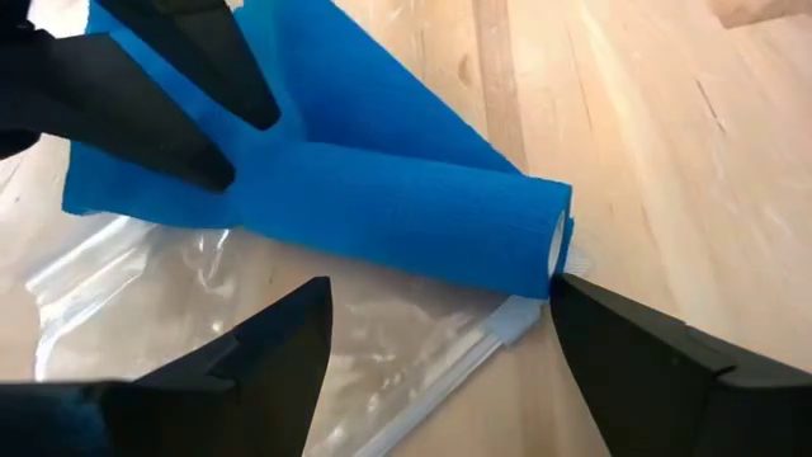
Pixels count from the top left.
Is the Euclidean distance from the gripper fingertips to the blue cloth at (373, 183) greater than 74 millimeters?
A. No B. Yes
A
Given the location of the blue cloth at (373, 183), what camera-frame translation (left/right, up/down, forward/back) would bring the small roll at (458, 224) to it?
A. left: 22 millimeters, up: 12 millimeters, forward: 13 millimeters B. right: 22 millimeters, up: 12 millimeters, forward: 13 millimeters
A
